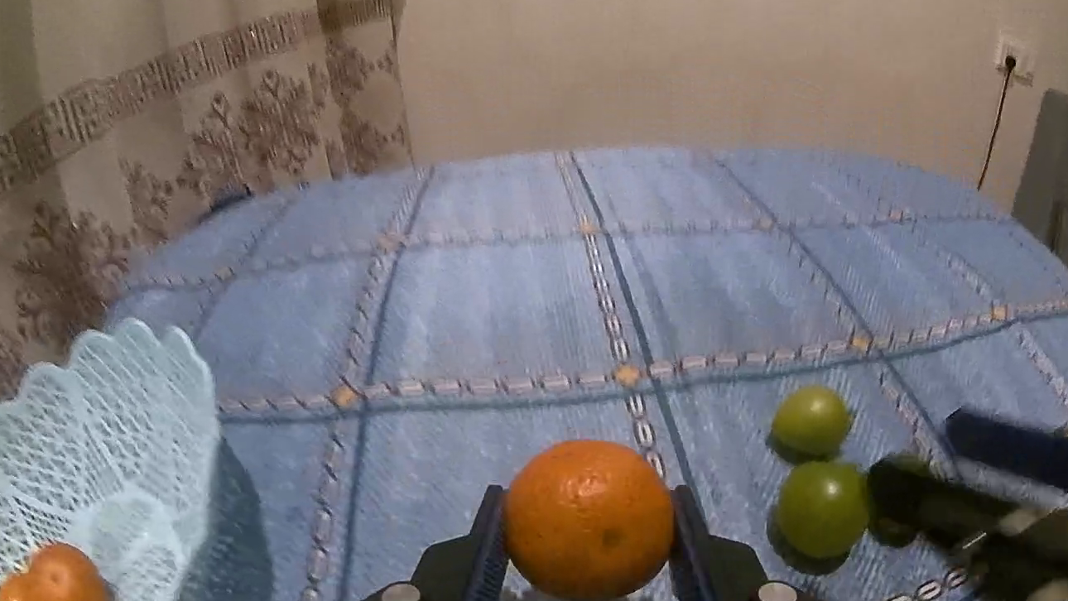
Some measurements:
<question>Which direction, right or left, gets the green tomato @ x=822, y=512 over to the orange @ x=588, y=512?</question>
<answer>Left</answer>
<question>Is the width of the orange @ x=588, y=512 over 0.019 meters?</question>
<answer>Yep</answer>
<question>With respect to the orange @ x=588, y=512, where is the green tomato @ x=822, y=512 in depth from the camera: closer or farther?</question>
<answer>Farther</answer>
